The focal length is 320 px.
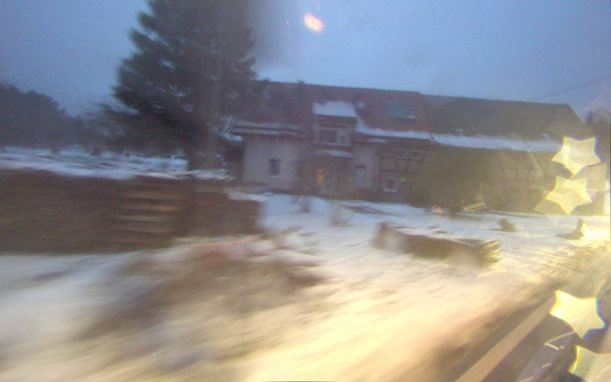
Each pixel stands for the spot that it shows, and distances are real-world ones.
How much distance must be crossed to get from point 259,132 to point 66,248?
1679 centimetres

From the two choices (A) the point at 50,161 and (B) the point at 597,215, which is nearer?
(A) the point at 50,161

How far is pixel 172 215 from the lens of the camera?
24.1 ft

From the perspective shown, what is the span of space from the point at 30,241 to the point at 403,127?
22.9 meters

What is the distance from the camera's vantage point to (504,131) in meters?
24.4

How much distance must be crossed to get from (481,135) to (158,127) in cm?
2298

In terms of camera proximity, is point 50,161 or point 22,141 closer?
point 50,161

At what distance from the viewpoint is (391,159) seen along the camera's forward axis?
23271 millimetres

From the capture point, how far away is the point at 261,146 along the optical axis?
77.0 ft

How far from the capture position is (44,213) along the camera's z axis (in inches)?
257

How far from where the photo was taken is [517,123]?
82.2 feet

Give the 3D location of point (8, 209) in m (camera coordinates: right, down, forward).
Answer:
(-5.81, 0.43, 6.27)

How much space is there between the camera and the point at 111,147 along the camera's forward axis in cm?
2155

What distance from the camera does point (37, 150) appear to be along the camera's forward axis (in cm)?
870

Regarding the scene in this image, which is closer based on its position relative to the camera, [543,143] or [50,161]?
[50,161]

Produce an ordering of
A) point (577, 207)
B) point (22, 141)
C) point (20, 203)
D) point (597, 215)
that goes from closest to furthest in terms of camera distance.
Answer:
point (20, 203)
point (22, 141)
point (597, 215)
point (577, 207)

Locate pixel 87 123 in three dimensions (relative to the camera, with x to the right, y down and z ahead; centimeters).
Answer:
(-1380, -395, 2034)

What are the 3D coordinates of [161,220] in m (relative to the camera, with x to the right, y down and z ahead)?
(-3.23, 0.74, 7.27)

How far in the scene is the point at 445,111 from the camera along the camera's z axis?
84.5 feet

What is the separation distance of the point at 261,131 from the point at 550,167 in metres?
21.3

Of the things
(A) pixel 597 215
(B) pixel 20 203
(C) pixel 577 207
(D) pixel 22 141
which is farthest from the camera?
(C) pixel 577 207

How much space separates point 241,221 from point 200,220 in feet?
3.64

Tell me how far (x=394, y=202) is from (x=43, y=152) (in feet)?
58.2
